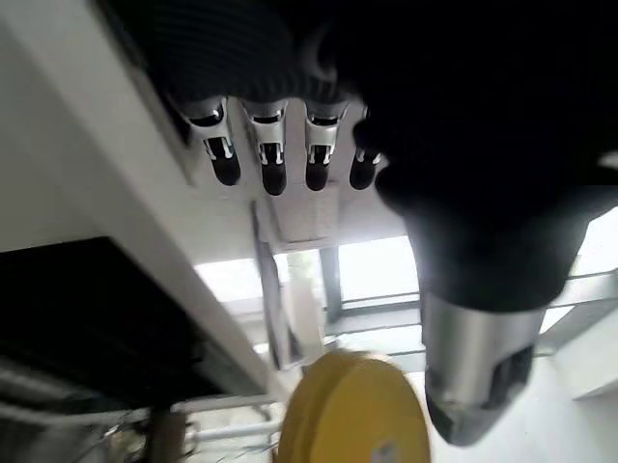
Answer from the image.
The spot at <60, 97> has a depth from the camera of 98 millimetres.
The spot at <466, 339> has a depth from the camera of 101 millimetres.
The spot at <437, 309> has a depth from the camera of 77 millimetres.
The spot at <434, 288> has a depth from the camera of 71 millimetres.
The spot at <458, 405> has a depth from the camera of 153 millimetres.
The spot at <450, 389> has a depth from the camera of 138 millimetres.
